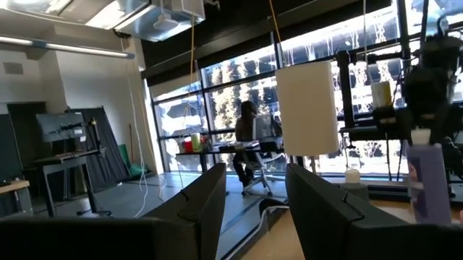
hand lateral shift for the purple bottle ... 31.4 cm right.
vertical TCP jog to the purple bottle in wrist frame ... 17.1 cm down.
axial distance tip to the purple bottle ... 23.4 cm.
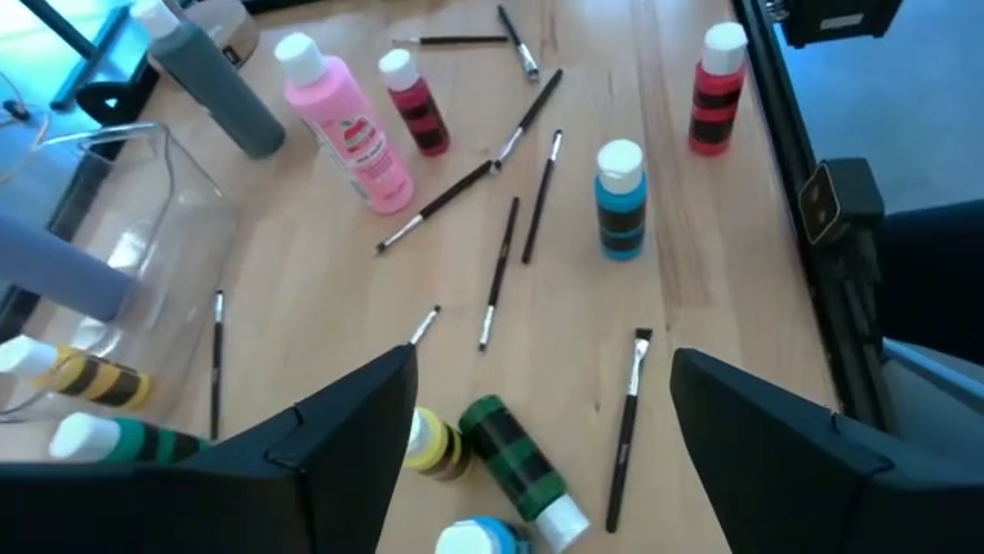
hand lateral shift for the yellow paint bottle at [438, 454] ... 4.3 cm left.
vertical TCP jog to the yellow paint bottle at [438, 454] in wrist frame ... 13.1 cm down.
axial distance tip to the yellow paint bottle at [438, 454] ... 13.2 cm.
